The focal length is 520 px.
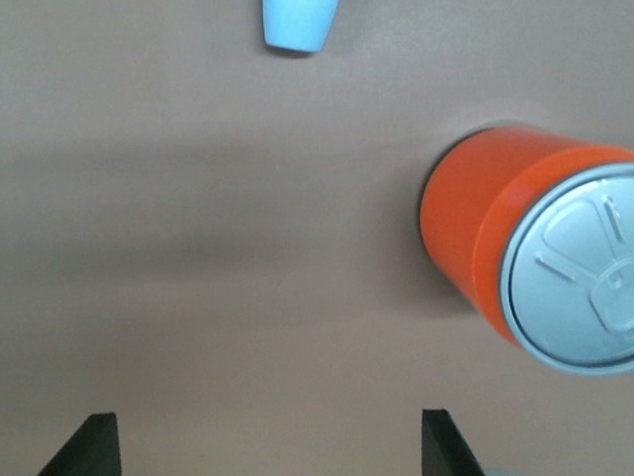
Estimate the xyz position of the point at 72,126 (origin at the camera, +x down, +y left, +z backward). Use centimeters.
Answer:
(-11.4, 25.2, -52.0)

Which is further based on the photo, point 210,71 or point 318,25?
point 210,71

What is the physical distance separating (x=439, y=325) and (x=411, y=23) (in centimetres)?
33.6

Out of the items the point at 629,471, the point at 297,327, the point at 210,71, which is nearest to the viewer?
the point at 210,71

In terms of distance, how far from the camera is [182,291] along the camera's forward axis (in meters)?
0.58

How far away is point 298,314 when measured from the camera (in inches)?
23.47

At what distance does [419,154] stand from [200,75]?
24.2 centimetres

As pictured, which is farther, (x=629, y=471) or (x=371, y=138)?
(x=629, y=471)

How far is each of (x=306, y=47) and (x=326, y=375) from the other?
37.3cm

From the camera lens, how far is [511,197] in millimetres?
390

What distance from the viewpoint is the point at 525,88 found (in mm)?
535

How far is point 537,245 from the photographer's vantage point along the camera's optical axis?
1.216ft

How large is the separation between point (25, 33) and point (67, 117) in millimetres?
87

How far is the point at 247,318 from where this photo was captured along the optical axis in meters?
0.59

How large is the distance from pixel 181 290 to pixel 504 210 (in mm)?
359

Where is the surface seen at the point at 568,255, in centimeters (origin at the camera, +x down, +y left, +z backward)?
(1.3, -18.1, -37.3)

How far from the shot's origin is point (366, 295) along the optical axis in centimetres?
59.4

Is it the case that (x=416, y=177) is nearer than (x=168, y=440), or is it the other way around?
(x=416, y=177)

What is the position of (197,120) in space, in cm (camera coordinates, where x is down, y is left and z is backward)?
(-12.1, 12.4, -52.6)

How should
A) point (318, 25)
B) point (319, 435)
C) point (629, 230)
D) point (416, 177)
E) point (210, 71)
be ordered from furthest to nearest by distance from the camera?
point (319, 435), point (416, 177), point (210, 71), point (318, 25), point (629, 230)

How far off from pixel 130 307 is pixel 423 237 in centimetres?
33.8

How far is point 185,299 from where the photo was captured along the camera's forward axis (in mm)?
583

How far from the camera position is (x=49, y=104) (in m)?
0.51
